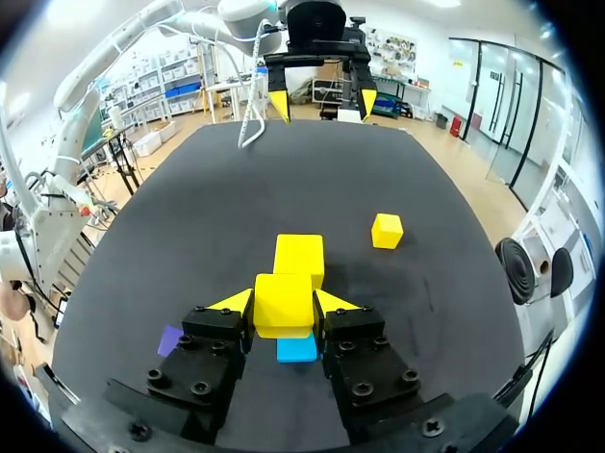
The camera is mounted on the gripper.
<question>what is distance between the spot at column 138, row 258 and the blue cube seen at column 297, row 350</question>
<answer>0.24 meters</answer>
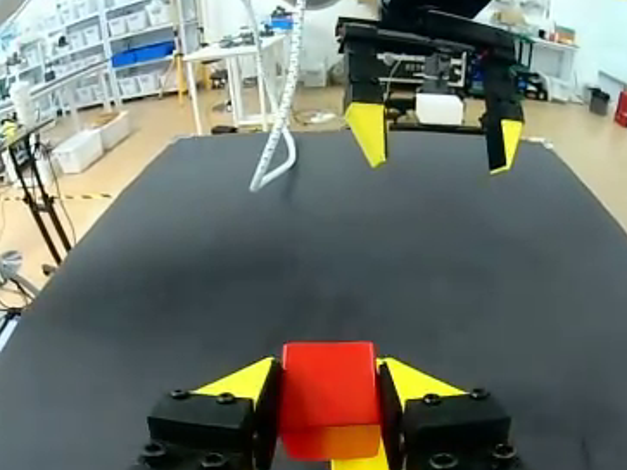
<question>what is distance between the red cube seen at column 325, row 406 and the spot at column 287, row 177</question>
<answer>0.41 meters</answer>
